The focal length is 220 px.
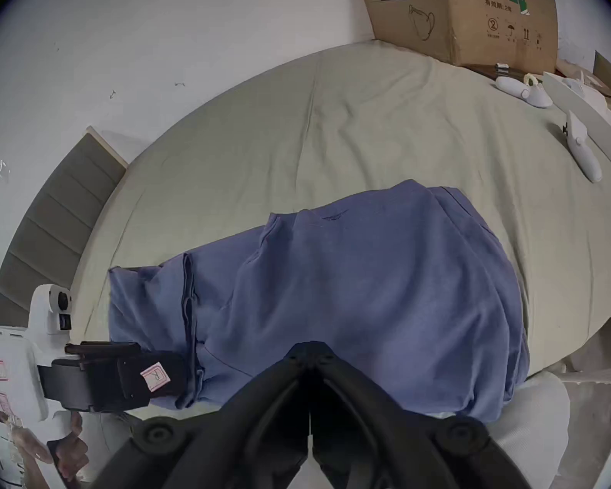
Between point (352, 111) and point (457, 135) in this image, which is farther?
point (352, 111)

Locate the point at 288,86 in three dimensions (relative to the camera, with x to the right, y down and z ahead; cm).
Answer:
(-4.8, -43.6, 50.6)

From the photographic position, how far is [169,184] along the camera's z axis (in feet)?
1.428

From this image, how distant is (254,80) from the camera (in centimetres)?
73.6

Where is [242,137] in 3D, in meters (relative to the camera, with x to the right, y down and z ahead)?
(-0.129, -0.219, 0.404)

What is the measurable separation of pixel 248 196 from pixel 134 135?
120.7 centimetres

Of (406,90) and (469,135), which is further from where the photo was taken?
(406,90)

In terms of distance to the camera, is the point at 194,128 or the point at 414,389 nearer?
the point at 414,389

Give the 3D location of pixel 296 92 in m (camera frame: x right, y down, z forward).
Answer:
(-0.023, -0.373, 0.456)

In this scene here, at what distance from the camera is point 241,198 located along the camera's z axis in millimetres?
289

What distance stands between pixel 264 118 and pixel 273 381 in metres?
0.484

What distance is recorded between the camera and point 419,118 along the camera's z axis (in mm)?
258

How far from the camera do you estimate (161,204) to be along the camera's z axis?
400mm

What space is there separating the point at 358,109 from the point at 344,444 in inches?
15.77

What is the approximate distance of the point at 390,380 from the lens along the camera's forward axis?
117mm

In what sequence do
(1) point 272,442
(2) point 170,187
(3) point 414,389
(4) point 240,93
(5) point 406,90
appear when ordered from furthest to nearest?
(4) point 240,93
(2) point 170,187
(5) point 406,90
(3) point 414,389
(1) point 272,442

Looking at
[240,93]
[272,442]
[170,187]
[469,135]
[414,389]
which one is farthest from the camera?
[240,93]

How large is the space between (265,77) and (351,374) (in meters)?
0.965

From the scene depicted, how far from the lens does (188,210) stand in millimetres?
333

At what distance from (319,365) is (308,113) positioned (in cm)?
40.9

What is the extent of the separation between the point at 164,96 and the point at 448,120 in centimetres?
119.6

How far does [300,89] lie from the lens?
1.515ft

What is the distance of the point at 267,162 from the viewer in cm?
31.3
